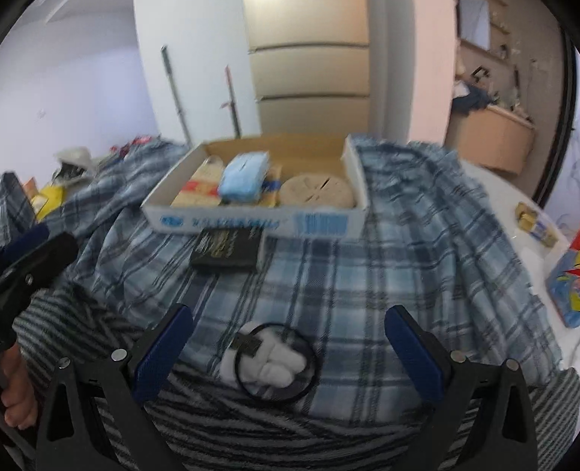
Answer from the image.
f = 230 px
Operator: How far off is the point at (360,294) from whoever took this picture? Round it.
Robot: 18 centimeters
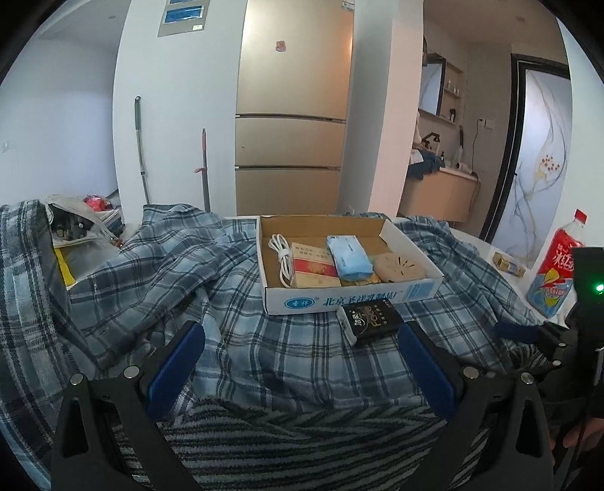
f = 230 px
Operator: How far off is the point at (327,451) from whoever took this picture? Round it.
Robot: 11 centimeters
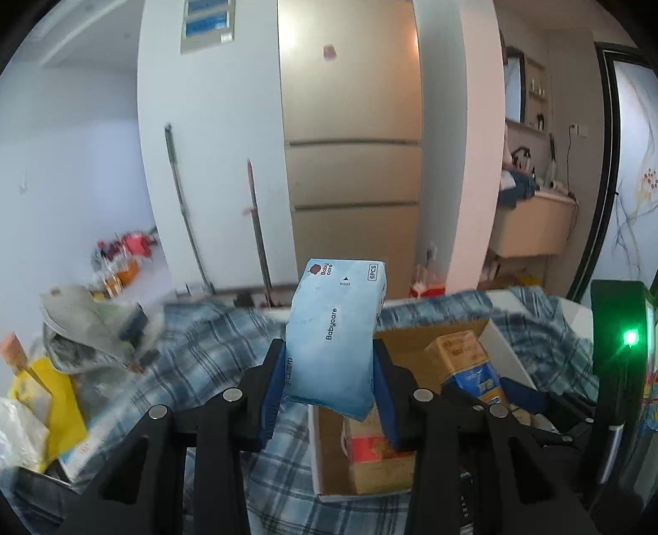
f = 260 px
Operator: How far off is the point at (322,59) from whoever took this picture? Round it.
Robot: 69 centimeters
